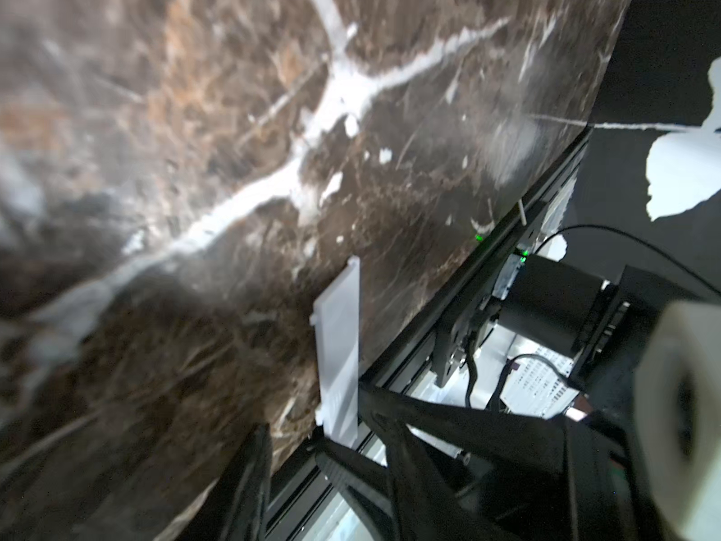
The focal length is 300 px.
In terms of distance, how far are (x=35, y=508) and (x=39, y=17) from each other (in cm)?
7.6

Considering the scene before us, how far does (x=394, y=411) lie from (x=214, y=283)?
98 mm

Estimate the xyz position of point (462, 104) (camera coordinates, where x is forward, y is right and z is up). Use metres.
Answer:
(0.126, 0.040, 0.062)

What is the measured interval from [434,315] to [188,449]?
0.495 ft

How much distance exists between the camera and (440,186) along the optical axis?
0.451ft

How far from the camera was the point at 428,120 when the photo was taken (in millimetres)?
110

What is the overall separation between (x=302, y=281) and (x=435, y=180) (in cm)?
7.6

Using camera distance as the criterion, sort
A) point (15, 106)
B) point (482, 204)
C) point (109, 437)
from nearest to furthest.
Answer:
point (15, 106) < point (109, 437) < point (482, 204)

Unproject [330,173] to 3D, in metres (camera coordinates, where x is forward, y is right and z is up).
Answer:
(0.080, -0.008, 0.024)

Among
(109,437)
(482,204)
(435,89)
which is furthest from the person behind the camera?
(482,204)

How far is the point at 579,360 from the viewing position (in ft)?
0.779

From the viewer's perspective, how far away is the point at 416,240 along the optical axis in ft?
0.452

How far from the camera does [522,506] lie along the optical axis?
0.127 m

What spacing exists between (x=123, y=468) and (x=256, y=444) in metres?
0.031

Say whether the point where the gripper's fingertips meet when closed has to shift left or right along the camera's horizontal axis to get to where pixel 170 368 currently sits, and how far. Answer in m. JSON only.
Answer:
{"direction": "left", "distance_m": 0.030}

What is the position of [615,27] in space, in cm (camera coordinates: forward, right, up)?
(31.5, 23.9, 21.6)

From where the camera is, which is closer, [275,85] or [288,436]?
[275,85]

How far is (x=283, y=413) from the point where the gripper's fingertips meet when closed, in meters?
0.017

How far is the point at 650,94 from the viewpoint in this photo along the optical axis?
15.88 inches

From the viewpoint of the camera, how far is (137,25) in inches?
1.52

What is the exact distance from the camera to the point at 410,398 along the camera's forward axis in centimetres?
13.3

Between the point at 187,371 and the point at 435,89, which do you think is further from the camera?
the point at 435,89

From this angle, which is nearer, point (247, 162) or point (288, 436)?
point (247, 162)

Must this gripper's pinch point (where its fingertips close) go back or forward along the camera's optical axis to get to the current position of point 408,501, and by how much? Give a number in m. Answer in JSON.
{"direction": "back", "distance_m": 0.020}

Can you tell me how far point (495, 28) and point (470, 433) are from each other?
14.7 centimetres

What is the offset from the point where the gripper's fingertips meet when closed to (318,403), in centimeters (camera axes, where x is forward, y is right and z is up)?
(2.5, -0.6, -0.1)

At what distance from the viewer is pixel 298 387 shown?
0.347 ft
